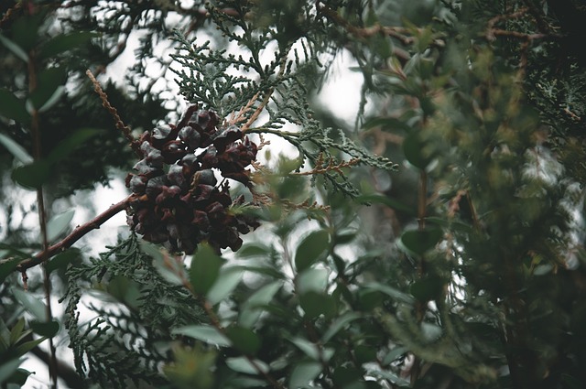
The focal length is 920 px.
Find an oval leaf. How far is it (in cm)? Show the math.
Location: (65, 42)
Edges: (38, 54), (97, 33)
Size in pixels = sqrt((97 - 38)**2 + (54 - 33)**2) = 63 px
True size ~ 2.9 cm
Depth = focal length * true size / size in pixels = 920 * 2.9 / 63 = 42.3 cm
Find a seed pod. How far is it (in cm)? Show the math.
Location: (191, 183)
Edges: (177, 249), (208, 112)
Size in pixels = sqrt((208 - 177)**2 + (249 - 112)**2) = 140 px
True size ~ 7.4 cm
Depth = focal length * true size / size in pixels = 920 * 7.4 / 140 = 48.6 cm
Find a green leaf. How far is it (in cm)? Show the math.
Location: (386, 202)
Edges: (357, 197), (416, 211)
Size in pixels = sqrt((416 - 357)**2 + (211 - 197)**2) = 61 px
True size ~ 3.1 cm
Depth = focal length * true size / size in pixels = 920 * 3.1 / 61 = 46.8 cm
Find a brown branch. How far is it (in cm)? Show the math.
Location: (114, 114)
Edges: (87, 70), (142, 156)
Size in pixels = sqrt((142 - 87)**2 + (156 - 70)**2) = 102 px
True size ~ 5.5 cm
Depth = focal length * true size / size in pixels = 920 * 5.5 / 102 = 49.6 cm
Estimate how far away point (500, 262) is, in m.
0.413
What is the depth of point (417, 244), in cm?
45.9
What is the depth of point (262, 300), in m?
0.418
